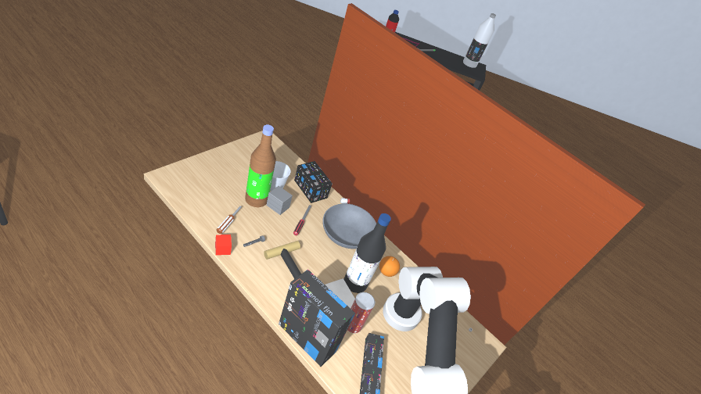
Which is at a greater distance from the camera, the bottle located at <367, 256> or the bowl located at <347, 224>?
Answer: The bowl is further.
Pick the farther one: the box located at <315, 317> or the point at <199, 186>.
Answer: The point at <199, 186> is further away.
Is the point at <57, 322> at a shallower depth than the point at <376, 365>?
Answer: nope
What distance separates the point at <459, 219> from the camera? Give it in feet.
Answer: Its depth is about 5.7 feet.
distance camera the point at <99, 162>
Give it in feet.
Answer: 8.3 feet from the camera.
